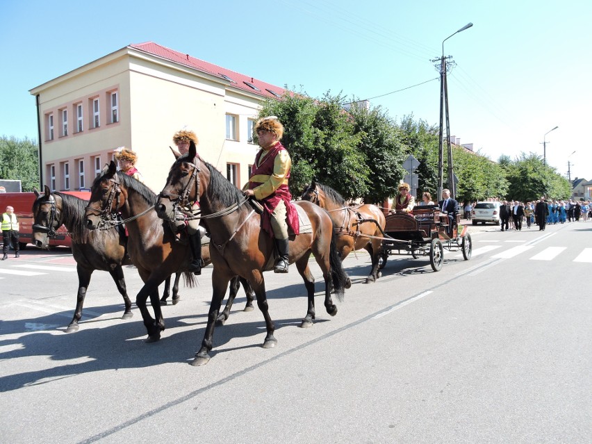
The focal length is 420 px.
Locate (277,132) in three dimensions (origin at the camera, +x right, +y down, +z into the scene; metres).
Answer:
(-0.22, -1.05, 4.91)

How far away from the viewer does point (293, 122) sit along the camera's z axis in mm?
17438

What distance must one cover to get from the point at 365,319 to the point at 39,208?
187 inches

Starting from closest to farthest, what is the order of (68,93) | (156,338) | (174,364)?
1. (174,364)
2. (156,338)
3. (68,93)

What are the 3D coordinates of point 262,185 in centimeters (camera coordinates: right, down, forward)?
(-37, -42, 471)

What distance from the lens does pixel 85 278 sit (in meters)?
6.00

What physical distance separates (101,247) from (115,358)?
6.32 ft

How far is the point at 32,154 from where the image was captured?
4984cm

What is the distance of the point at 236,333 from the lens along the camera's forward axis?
5465mm

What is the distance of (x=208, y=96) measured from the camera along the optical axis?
24812mm

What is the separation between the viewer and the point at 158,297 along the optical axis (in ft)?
17.4

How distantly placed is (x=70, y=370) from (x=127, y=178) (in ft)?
7.69

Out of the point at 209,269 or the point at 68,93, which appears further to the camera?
the point at 68,93

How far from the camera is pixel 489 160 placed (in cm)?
4597

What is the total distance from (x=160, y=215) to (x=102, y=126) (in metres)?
20.8

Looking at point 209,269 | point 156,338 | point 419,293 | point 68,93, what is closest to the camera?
point 156,338

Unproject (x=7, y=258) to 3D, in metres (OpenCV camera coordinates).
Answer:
(-10.81, 1.38, 15.66)

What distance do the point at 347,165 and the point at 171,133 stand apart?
1029 centimetres

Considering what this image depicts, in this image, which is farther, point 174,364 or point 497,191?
point 497,191

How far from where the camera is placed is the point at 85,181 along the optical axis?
2353 cm

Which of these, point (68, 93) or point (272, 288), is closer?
point (272, 288)

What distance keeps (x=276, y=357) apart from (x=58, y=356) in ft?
8.14

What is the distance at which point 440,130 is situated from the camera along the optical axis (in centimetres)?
2175
